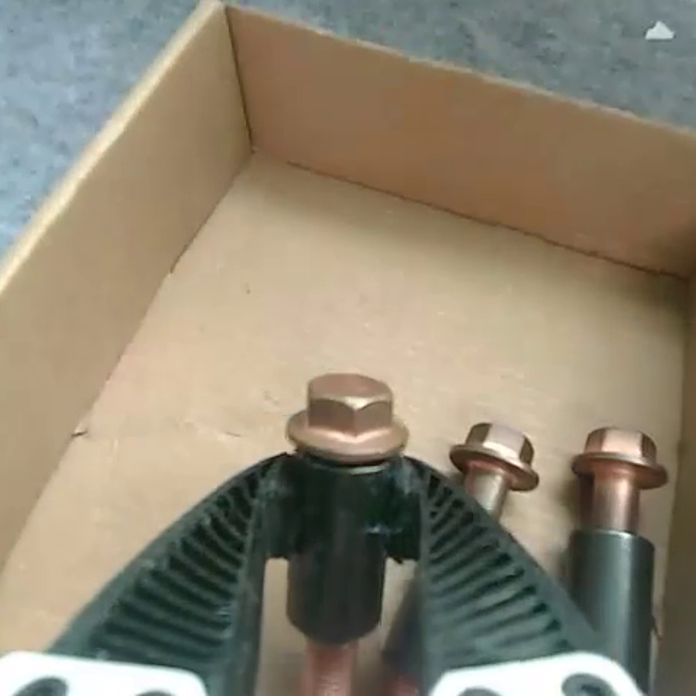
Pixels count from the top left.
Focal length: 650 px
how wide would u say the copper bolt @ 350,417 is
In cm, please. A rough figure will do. 2 cm
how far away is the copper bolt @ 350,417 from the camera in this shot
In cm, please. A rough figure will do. 11 cm
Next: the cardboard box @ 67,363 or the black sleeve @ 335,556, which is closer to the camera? The black sleeve
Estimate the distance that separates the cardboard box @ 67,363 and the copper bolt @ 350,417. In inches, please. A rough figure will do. 3 in
